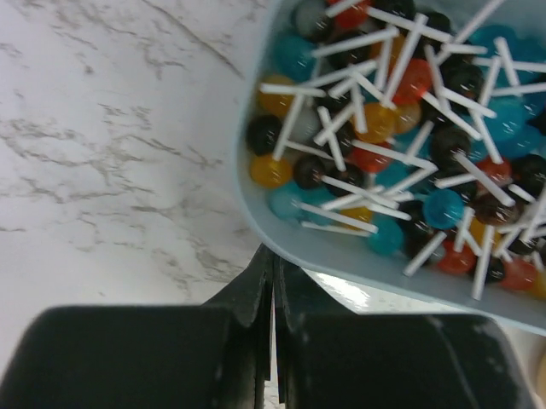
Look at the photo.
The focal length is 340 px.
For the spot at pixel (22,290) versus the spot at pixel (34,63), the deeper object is the spot at pixel (22,290).
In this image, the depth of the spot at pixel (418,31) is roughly 114 mm.
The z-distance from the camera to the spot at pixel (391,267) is 134 mm.
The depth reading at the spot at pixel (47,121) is 134 mm.
